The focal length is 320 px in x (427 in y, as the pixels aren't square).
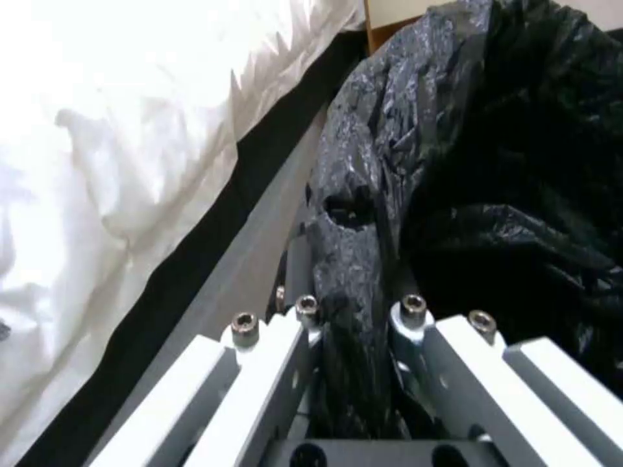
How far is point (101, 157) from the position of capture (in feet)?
1.098

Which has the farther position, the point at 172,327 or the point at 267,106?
the point at 267,106

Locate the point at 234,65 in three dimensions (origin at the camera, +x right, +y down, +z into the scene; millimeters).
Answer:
(-119, -197, 497)

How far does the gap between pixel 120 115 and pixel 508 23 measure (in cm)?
36.8

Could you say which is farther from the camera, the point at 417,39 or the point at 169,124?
the point at 169,124

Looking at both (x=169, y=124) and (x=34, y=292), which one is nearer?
(x=34, y=292)

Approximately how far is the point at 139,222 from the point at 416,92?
35.8 centimetres

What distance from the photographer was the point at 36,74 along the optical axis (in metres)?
0.294

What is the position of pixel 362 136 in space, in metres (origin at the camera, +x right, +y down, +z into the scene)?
(0.019, -0.026, 0.116)

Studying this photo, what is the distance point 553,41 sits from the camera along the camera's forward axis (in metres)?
0.149

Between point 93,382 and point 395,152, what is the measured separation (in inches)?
15.88

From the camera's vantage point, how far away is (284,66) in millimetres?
669

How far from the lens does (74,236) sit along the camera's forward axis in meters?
0.316

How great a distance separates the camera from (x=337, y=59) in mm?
1006

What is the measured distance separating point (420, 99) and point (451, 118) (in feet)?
0.049

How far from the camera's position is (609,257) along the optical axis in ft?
0.574

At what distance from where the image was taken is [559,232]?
7.19 inches

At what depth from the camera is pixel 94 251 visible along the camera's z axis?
1.095 ft

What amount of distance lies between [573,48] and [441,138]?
8.8cm

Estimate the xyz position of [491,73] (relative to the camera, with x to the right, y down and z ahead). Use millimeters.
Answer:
(86, -56, 149)

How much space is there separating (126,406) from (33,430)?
0.112 meters

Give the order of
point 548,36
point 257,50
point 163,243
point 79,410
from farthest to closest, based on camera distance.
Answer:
point 257,50
point 163,243
point 79,410
point 548,36

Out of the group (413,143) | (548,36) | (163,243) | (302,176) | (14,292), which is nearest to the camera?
(413,143)
